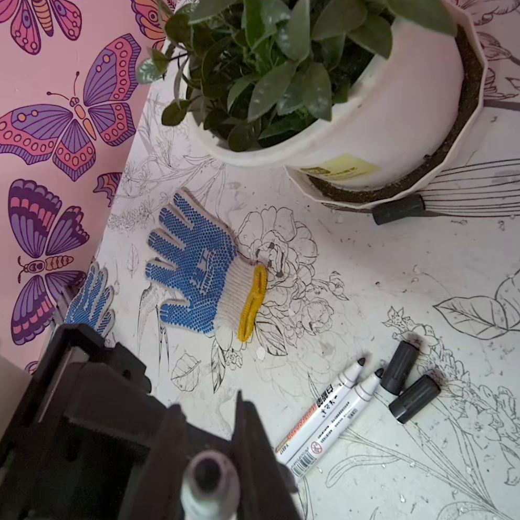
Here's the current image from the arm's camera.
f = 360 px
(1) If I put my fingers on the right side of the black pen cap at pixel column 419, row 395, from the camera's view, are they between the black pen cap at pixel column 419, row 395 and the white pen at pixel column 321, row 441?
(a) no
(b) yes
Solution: a
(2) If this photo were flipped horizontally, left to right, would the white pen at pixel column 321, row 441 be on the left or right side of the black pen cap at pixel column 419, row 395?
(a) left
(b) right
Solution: b
